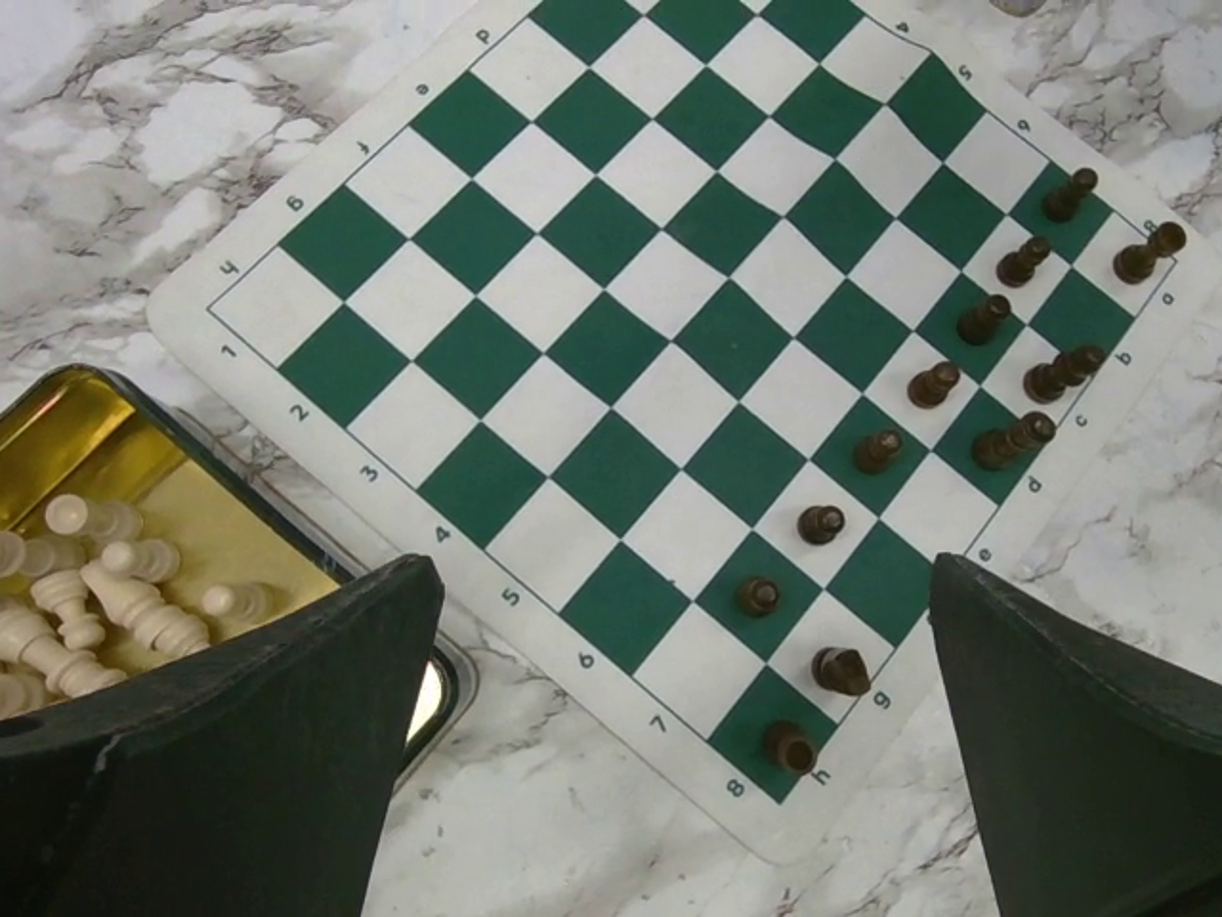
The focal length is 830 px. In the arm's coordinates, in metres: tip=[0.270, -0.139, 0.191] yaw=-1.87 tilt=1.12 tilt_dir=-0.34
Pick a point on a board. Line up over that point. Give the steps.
Board: at (575, 306)
Going straight down, the gripper lands at: (656, 629)
Offset right in the image: about -0.036 m
Offset up in the image: about 0.130 m
Image right, in the arm's axes = (cos(yaw), sin(yaw)) = (cos(-1.87), sin(-1.87)) = (-0.295, -0.956)
Image up, in the arm's axes = (-sin(yaw), cos(yaw)) = (0.956, -0.295)
Move = offset right * image right + offset up * image up = -0.036 * (-0.295, -0.956) + 0.130 * (0.956, -0.295) = (0.135, -0.004) m
New position = tip + move = (0.270, -0.139) + (0.135, -0.004) = (0.405, -0.143) m
Length of the move = sqrt(0.135^2 + (-0.004)^2) = 0.135 m
Already lined up (within 0.02 m)? 0.135 >= 0.02, so no
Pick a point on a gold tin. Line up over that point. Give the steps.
Gold tin: at (86, 440)
Going straight down, the gripper lands at: (656, 629)
Offset right in the image: about -0.212 m
Offset up in the image: about 0.066 m
Image right, in the arm's axes = (cos(yaw), sin(yaw)) = (cos(-1.87), sin(-1.87)) = (-0.295, -0.956)
Image up, in the arm's axes = (-sin(yaw), cos(yaw)) = (0.956, -0.295)
Move = offset right * image right + offset up * image up = -0.212 * (-0.295, -0.956) + 0.066 * (0.956, -0.295) = (0.126, 0.183) m
New position = tip + move = (0.270, -0.139) + (0.126, 0.183) = (0.396, 0.044) m
Length of the move = sqrt(0.126^2 + 0.183^2) = 0.222 m
Already lined up (within 0.02 m)? 0.222 >= 0.02, so no
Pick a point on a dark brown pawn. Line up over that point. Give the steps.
Dark brown pawn: at (1014, 272)
Going straight down, the gripper lands at: (656, 629)
Offset right in the image: about 0.152 m
Offset up in the image: about 0.152 m
Image right, in the arm's axes = (cos(yaw), sin(yaw)) = (cos(-1.87), sin(-1.87)) = (-0.295, -0.956)
Image up, in the arm's axes = (-sin(yaw), cos(yaw)) = (0.956, -0.295)
Move = offset right * image right + offset up * image up = 0.152 * (-0.295, -0.956) + 0.152 * (0.956, -0.295) = (0.100, -0.190) m
New position = tip + move = (0.270, -0.139) + (0.100, -0.190) = (0.370, -0.329) m
Length of the move = sqrt(0.100^2 + (-0.190)^2) = 0.215 m
Already lined up (within 0.02 m)? 0.215 >= 0.02, so no
